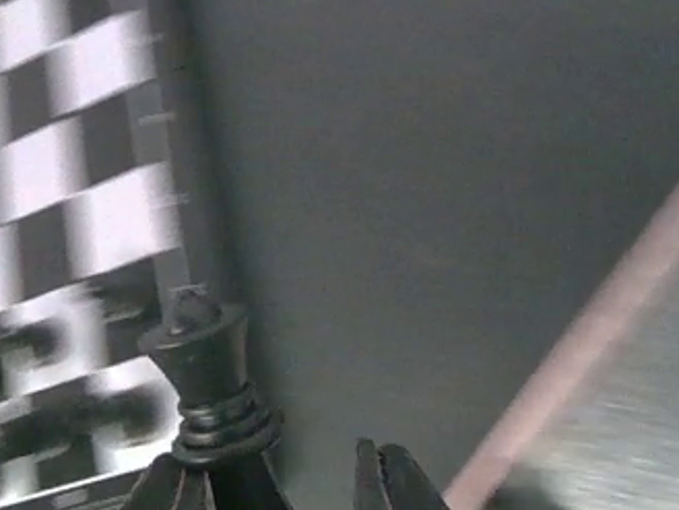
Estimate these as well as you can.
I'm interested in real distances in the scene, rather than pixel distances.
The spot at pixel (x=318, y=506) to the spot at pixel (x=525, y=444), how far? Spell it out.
fifteen centimetres
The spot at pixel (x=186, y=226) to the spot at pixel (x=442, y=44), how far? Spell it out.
ten centimetres
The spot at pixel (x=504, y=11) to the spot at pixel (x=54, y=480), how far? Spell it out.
twenty centimetres
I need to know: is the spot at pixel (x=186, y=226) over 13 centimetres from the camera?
yes
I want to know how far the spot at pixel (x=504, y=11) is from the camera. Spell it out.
twenty-five centimetres
